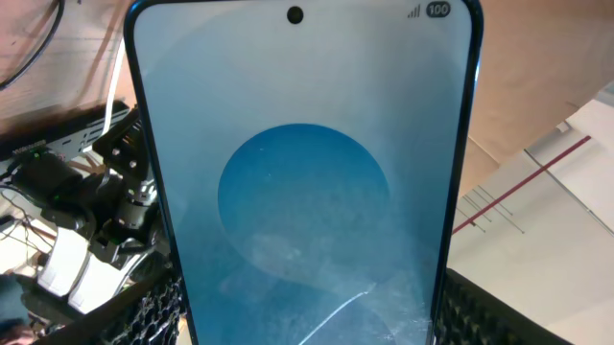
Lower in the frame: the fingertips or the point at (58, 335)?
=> the point at (58, 335)
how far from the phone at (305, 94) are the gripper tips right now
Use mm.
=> 57 mm
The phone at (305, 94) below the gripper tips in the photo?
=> no
